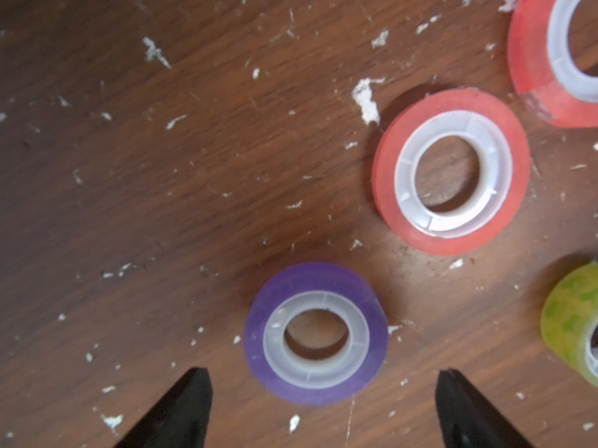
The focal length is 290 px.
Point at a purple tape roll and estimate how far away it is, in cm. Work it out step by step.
Pixel: (317, 284)
Edges: (292, 401), (342, 267)
Size in pixels = sqrt((342 - 292)^2 + (401 - 267)^2) = 143 px
Actual size ≈ 5.4 cm
Distance from the camera = focal length * actual size / size in pixels = 290 * 5.4 / 143 = 11.0 cm
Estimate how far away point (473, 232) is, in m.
0.102
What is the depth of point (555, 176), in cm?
10.9
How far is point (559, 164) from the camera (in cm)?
10.8
